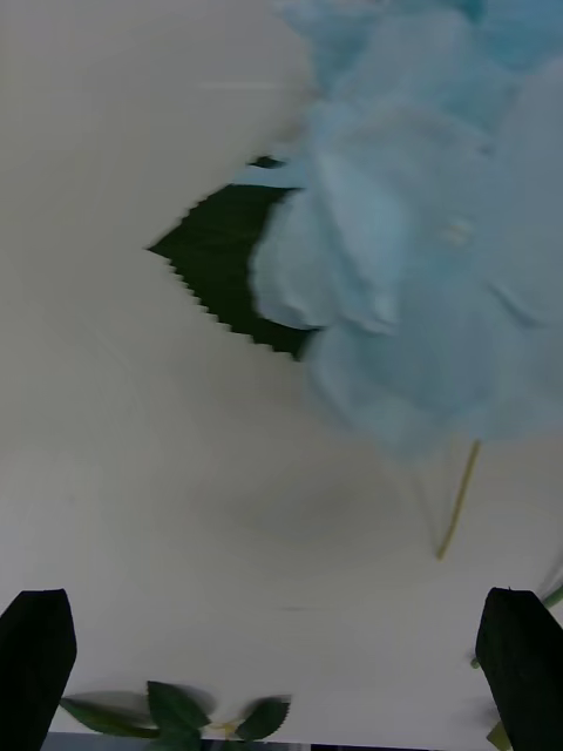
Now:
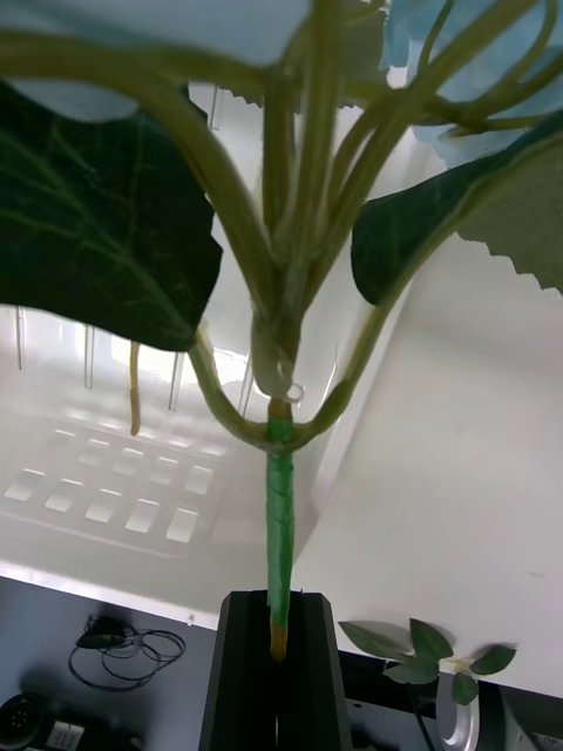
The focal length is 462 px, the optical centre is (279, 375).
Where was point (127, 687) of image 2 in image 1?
out of view
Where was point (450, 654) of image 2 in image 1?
[208, 721]
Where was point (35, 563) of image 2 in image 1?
out of view
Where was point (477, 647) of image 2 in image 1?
[243, 705]
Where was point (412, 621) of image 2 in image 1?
[150, 684]
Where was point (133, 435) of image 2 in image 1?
out of view
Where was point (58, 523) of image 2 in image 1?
out of view
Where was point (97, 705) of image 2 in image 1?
out of view
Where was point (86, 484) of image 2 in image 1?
out of view
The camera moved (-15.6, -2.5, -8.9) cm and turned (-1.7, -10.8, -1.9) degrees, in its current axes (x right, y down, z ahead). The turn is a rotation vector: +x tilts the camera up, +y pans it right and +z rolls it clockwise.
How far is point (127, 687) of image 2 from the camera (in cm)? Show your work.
In image 1: out of view, so can't triangulate
Depth by eye ≈ 205.0 cm
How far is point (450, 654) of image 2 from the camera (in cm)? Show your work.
In image 1: (208, 721)
Lens distortion: too large to triangulate
Depth by eye ≈ 42.2 cm
